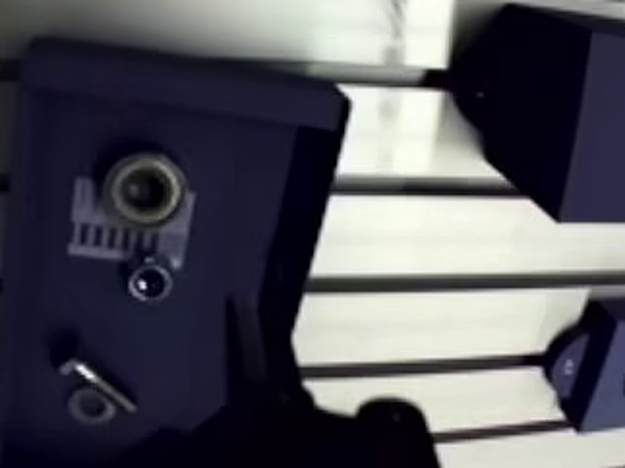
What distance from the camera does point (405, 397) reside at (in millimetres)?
386

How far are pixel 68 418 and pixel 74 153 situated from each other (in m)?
0.138

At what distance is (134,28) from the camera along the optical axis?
0.923 feet

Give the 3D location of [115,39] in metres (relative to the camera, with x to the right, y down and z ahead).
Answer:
(-0.077, -0.078, 0.281)

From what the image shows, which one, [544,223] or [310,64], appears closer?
[310,64]

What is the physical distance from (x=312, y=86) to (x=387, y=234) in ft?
0.297

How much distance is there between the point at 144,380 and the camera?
0.344m

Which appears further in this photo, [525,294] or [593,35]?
[525,294]

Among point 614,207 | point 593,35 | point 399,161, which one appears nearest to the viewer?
point 593,35

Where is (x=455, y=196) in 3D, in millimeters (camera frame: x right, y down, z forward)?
(68, -18, 347)

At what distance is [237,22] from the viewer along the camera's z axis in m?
0.290

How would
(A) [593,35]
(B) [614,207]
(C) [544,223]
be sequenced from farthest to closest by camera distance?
(C) [544,223] → (B) [614,207] → (A) [593,35]

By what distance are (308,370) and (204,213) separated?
4.21 inches

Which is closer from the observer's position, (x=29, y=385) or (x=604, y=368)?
(x=29, y=385)

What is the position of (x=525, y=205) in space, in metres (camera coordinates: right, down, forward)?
(0.105, -0.014, 0.355)

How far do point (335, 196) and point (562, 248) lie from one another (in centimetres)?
12.9

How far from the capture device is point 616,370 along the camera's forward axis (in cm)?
38.4

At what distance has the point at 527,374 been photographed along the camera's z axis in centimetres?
40.3

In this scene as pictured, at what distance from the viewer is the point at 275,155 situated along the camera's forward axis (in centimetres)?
31.1

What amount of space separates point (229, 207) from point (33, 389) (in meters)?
0.131

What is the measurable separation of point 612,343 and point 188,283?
0.226 meters

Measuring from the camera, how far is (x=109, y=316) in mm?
325

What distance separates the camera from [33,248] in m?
0.303
